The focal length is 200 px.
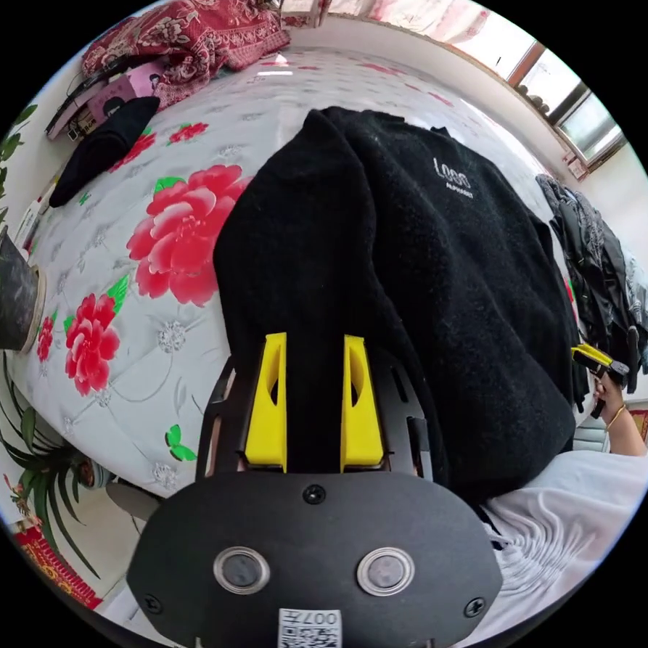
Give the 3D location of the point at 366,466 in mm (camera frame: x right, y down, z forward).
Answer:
(15, 49, 59)

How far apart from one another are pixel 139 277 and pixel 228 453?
238 mm

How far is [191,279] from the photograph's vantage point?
18.3 centimetres

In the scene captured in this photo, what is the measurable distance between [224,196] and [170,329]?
17.1 cm

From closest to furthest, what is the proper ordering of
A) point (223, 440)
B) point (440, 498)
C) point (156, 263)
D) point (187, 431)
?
point (440, 498) < point (223, 440) < point (187, 431) < point (156, 263)

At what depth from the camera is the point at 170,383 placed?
0.157 meters

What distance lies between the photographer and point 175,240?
188 mm

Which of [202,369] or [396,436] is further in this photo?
[202,369]

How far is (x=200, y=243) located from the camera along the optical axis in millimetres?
191

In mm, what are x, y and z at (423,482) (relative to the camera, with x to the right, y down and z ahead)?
(31, 47, 45)

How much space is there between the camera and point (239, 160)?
224 millimetres

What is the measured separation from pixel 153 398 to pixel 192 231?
187mm

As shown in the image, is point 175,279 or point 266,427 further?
point 175,279

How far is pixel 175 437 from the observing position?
14.2 centimetres

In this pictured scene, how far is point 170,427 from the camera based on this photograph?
14.4cm

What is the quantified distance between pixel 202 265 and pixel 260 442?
7.66 inches

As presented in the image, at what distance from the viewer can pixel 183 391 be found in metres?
0.157

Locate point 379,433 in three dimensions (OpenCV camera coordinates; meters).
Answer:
(0.021, 0.040, 0.067)

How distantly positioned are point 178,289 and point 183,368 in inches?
3.21

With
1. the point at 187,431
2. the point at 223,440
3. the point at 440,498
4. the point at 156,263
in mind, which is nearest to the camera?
the point at 440,498

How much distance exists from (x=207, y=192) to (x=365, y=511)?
319 millimetres

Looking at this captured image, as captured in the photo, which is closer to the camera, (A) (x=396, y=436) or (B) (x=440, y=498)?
(B) (x=440, y=498)

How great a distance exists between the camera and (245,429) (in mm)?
65
